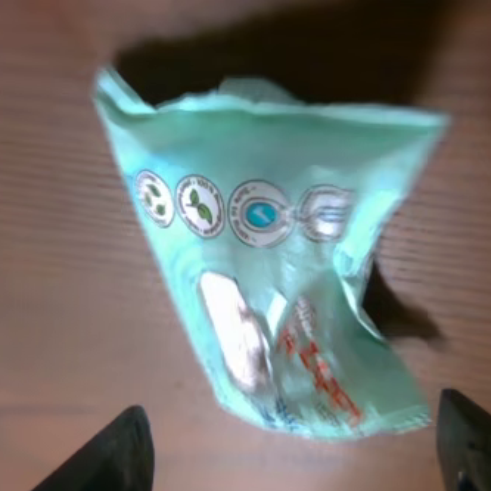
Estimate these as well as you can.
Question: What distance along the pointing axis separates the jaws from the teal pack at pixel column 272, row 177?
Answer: approximately 2.8 cm

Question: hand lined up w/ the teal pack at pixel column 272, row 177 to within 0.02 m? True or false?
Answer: false

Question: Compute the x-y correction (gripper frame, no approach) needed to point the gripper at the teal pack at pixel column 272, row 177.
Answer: 0.2 cm left and 4.5 cm up

